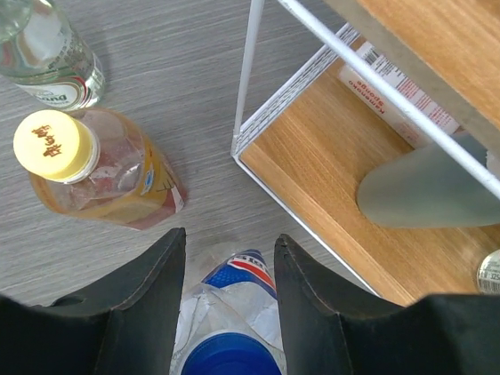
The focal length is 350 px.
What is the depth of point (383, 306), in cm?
7.4
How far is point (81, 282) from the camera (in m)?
0.323
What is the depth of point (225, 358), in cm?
9.9
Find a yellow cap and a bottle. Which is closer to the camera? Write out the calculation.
Yellow cap: at (52, 145), depth ≈ 14.8 cm
Bottle: at (13, 26), depth ≈ 21.9 cm
Depths: 14.8 < 21.9
Answer: yellow cap
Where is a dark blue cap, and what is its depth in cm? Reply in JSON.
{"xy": [230, 374], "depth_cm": 9.8}
